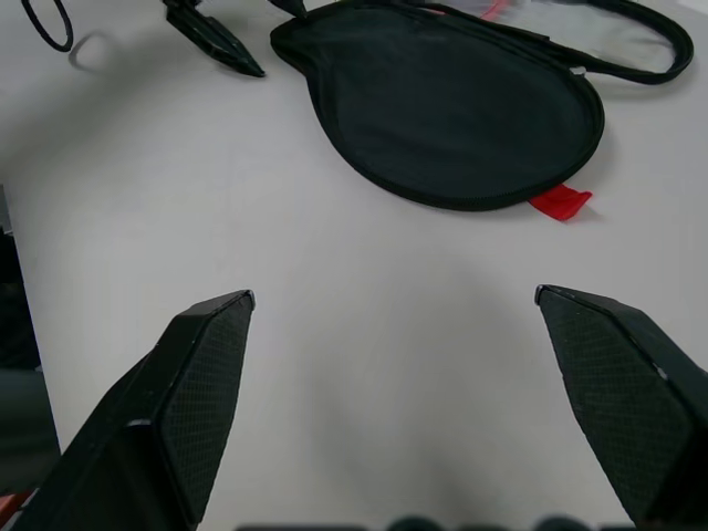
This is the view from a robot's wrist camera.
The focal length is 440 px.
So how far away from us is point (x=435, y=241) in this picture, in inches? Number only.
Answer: 9.1
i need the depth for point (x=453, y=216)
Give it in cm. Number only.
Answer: 24.2
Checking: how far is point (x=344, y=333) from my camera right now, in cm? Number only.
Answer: 19.1
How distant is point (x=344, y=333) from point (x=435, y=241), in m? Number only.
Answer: 0.075
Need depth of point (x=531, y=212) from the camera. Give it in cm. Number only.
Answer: 24.5
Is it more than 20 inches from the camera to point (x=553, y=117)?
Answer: Nope.
